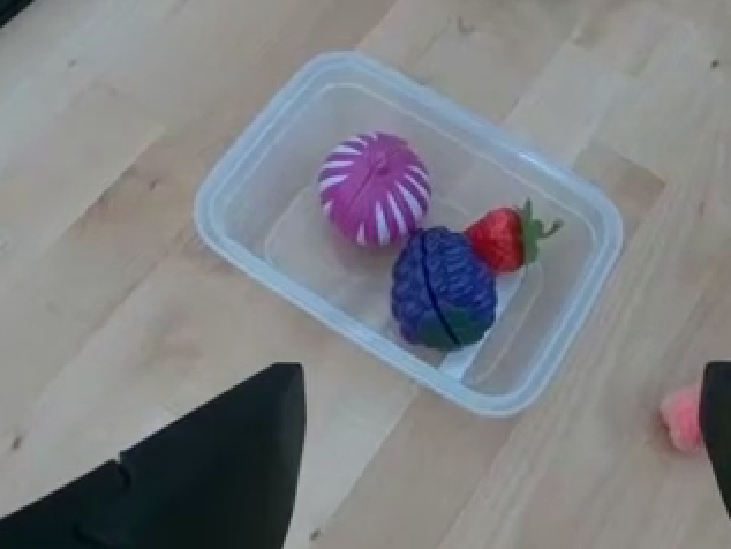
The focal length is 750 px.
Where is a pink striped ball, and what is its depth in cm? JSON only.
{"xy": [372, 187], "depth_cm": 34.8}
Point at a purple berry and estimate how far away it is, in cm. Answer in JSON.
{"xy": [441, 284], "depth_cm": 33.4}
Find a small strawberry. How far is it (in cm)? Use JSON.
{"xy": [503, 241], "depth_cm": 36.1}
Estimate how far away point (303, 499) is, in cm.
33.5
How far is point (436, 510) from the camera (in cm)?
34.0
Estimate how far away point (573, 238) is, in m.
0.396
